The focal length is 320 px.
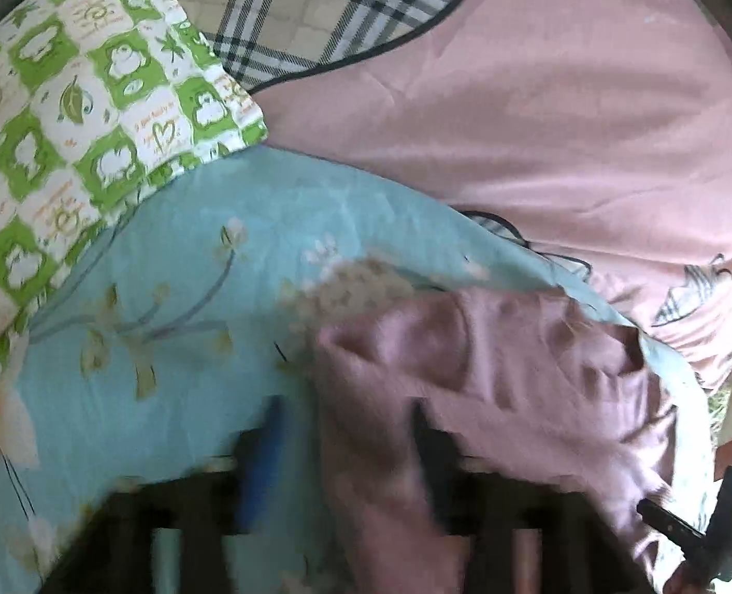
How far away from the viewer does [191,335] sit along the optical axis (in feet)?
0.428

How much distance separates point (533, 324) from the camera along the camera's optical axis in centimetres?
20.0

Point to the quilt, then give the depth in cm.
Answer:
(156, 295), 13.2 cm

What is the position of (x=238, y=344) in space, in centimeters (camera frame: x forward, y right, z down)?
(13.8, -5.9, 2.1)

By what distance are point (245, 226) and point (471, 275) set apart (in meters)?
0.147

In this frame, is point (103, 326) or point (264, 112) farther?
point (264, 112)

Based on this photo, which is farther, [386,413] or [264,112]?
[264,112]

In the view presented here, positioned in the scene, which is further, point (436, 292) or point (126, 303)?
point (436, 292)

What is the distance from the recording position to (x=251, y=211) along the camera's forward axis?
169 mm

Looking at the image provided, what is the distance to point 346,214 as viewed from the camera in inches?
7.55

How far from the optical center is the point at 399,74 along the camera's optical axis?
17.2 cm

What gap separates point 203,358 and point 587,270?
329 mm

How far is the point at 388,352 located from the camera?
6.20 inches

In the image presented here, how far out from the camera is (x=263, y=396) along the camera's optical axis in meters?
0.134

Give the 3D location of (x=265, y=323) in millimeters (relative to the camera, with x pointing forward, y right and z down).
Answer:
(146, -48, 12)

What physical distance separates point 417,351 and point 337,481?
80 millimetres

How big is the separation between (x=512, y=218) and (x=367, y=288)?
0.144 meters

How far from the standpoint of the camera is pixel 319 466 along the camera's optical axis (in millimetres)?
131
